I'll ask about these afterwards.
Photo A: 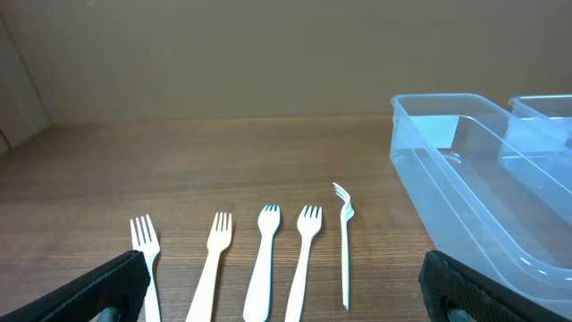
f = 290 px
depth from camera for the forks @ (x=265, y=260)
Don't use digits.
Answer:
thirty centimetres
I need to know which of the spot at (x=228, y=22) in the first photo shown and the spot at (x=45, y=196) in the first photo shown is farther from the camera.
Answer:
the spot at (x=228, y=22) in the first photo shown
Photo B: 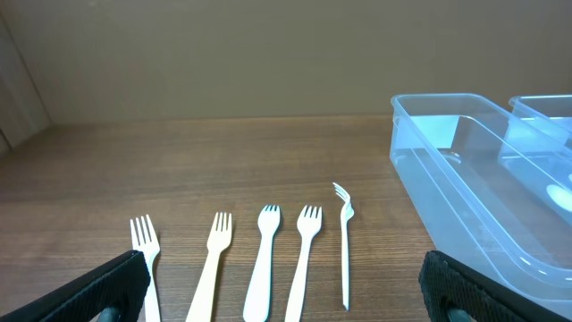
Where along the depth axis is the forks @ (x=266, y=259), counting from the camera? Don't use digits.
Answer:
thirty centimetres
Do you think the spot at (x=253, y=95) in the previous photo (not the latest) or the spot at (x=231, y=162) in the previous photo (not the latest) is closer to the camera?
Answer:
the spot at (x=231, y=162) in the previous photo (not the latest)
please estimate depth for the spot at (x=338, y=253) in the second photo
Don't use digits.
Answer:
thirty-one centimetres
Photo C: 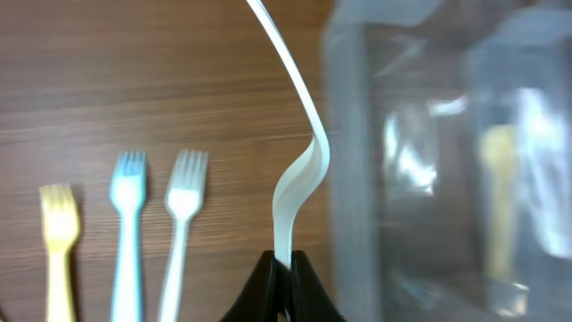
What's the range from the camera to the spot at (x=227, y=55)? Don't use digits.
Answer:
twenty-eight centimetres
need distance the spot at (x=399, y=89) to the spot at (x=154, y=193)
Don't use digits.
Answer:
twenty-six centimetres
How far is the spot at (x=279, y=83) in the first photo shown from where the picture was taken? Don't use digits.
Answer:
fifty-nine centimetres
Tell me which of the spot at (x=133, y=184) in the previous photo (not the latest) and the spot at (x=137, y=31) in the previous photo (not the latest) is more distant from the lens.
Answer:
the spot at (x=137, y=31) in the previous photo (not the latest)
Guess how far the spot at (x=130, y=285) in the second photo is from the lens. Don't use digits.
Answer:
nine centimetres
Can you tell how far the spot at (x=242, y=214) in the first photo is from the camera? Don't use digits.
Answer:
thirty-seven centimetres
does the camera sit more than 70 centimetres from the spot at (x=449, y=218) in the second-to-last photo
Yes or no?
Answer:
no
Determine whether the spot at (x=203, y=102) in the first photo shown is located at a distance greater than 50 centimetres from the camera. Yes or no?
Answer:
yes
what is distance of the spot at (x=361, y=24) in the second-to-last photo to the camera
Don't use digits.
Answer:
fifty-three centimetres
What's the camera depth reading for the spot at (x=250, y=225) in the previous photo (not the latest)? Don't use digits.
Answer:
thirty-five centimetres
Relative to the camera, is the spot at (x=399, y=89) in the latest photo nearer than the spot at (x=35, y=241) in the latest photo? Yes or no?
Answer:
no
